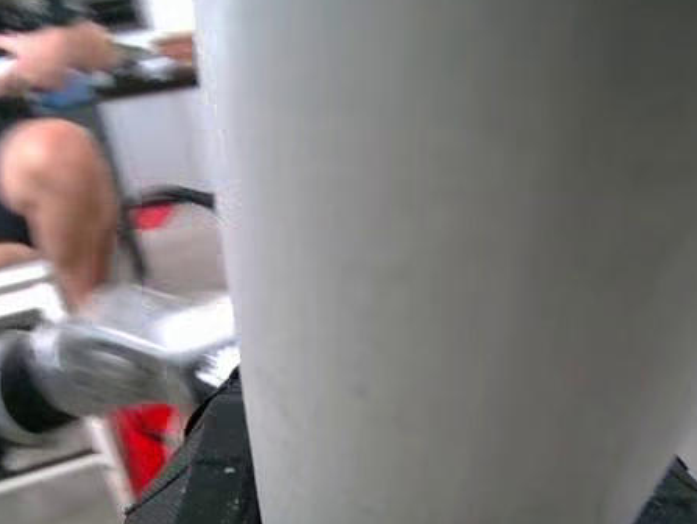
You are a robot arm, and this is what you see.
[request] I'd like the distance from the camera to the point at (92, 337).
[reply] 0.303 meters
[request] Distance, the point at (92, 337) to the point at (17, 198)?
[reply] 0.779 meters
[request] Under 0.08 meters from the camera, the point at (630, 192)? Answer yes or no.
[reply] yes
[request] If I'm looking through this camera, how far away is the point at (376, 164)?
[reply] 0.044 meters
